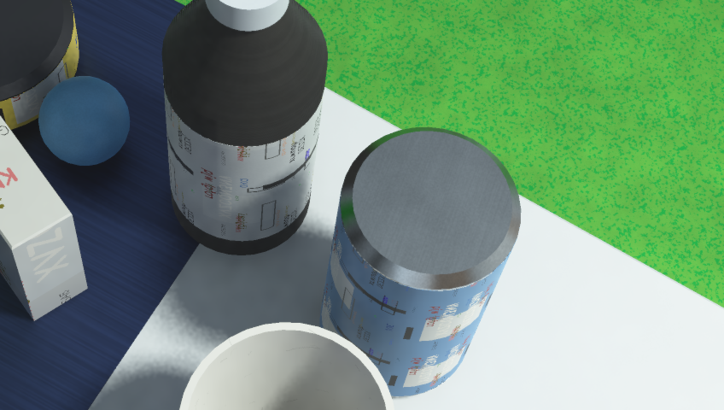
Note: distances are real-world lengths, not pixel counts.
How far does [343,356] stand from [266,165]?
3.24 inches

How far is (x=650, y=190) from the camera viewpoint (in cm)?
154.5

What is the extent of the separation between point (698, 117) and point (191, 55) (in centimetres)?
118.3

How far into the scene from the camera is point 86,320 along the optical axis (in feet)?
1.936

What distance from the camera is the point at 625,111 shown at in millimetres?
1589

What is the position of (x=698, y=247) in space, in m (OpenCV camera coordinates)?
(0.371, 0.047, 1.517)

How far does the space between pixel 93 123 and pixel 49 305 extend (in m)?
0.080

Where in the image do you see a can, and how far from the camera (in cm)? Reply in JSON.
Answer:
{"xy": [418, 253], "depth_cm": 48.4}

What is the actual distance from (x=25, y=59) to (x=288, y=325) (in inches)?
7.37

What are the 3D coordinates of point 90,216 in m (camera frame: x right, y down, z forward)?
(-0.121, 0.005, 0.612)

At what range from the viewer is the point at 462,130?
155.8 centimetres

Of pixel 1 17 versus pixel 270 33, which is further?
pixel 1 17

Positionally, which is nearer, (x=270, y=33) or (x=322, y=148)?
(x=270, y=33)

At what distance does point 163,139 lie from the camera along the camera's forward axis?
634 millimetres

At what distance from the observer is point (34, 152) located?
62.4 centimetres

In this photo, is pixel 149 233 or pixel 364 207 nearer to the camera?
pixel 364 207

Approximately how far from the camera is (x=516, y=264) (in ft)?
2.041

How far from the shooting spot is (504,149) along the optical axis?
5.090ft
